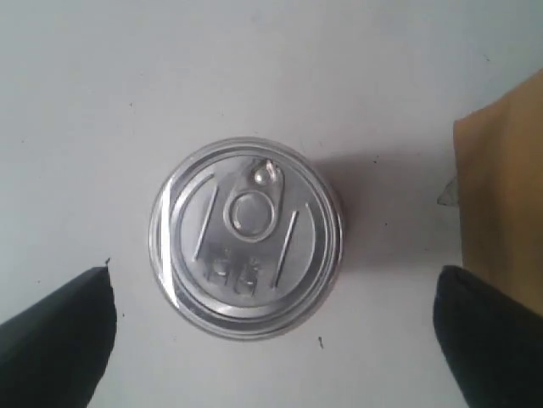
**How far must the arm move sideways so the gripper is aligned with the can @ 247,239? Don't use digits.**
left one centimetre

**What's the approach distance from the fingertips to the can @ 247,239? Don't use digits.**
four centimetres

